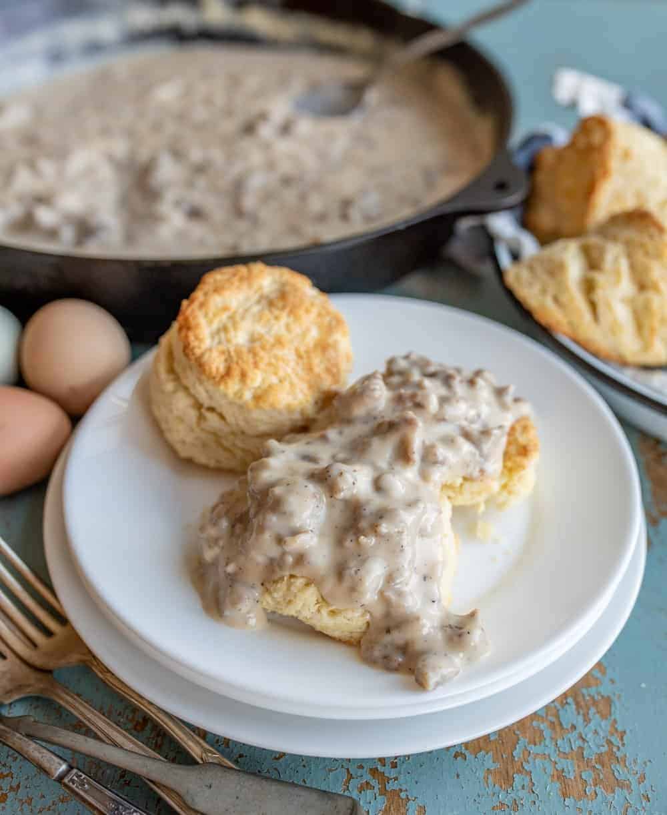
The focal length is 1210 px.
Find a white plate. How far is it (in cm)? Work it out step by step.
Location: (305, 726)
Edges: (89, 645), (566, 689)
Apparent size = √((566 − 89)² + (689 − 645)²) = 479 px
Real size ≈ 16.1 cm
Distance from the camera = focal length × real size / apparent size = 1210 × 16.1 / 479 = 40.7 cm
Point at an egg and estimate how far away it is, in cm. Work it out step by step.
Location: (73, 353)
Edges: (51, 397), (94, 303)
Apparent size = √((94 − 51)² + (397 − 303)²) = 103 px
Real size ≈ 4.4 cm
Distance from the camera = focal length × real size / apparent size = 1210 × 4.4 / 103 = 51.7 cm
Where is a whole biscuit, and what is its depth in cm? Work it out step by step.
Location: (247, 363)
Edges: (172, 445), (315, 289)
Apparent size = √((315 − 172)² + (445 − 289)²) = 212 px
Real size ≈ 8.1 cm
Distance from the camera = focal length × real size / apparent size = 1210 × 8.1 / 212 = 46.2 cm
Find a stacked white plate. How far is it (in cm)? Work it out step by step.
Location: (306, 670)
Edges: (61, 593), (644, 535)
Apparent size = √((644 − 61)² + (593 − 535)²) = 586 px
Real size ≈ 20.8 cm
Distance from the camera = focal length × real size / apparent size = 1210 × 20.8 / 586 = 42.9 cm
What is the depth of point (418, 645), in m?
0.40
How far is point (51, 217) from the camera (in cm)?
64.5
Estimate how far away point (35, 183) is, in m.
0.69
